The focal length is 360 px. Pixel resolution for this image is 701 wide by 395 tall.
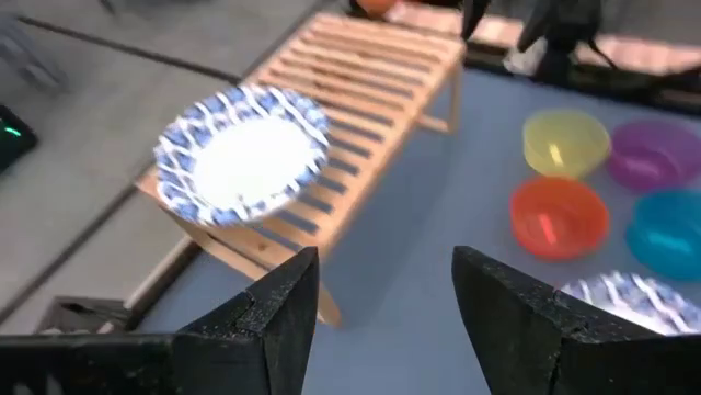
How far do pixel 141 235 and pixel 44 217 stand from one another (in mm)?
634

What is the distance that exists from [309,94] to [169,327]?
383mm

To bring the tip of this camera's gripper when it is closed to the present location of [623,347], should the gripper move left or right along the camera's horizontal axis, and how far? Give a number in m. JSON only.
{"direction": "right", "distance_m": 0.026}

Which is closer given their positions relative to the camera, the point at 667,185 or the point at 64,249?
the point at 667,185

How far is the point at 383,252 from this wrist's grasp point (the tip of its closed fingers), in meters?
0.421

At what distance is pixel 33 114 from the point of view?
2.381 meters

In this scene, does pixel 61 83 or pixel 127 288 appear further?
pixel 61 83

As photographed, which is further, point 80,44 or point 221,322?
point 80,44

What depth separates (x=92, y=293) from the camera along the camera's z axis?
5.096ft

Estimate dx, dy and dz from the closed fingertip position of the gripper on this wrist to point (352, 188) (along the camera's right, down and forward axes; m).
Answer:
(-0.012, -0.033, 0.270)

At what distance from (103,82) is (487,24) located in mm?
2725

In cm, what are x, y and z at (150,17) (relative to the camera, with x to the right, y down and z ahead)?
(-171.5, -154.7, 295.8)

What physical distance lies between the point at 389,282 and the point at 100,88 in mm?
2840

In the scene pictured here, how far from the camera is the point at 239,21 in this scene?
8.844ft

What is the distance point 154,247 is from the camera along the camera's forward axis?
1.644 metres

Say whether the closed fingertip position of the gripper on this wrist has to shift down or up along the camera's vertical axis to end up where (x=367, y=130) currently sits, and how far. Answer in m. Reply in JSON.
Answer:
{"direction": "up", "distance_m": 0.104}

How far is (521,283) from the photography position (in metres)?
0.078

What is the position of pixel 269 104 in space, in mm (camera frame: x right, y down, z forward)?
(-98, -112, 412)

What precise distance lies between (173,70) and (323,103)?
2454mm

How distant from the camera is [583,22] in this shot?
22.49 inches

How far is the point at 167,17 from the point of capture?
114.90 inches

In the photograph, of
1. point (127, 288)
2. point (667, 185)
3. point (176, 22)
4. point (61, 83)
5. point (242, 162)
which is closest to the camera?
point (242, 162)

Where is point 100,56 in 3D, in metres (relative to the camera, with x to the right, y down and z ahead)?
(-1.960, -1.113, 2.708)

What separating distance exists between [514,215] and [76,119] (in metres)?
2.781

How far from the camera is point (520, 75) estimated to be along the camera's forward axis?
68.3 cm

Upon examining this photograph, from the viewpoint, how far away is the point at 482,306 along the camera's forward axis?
3.39 inches

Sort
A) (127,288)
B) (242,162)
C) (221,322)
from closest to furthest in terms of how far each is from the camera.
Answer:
(221,322) → (242,162) → (127,288)
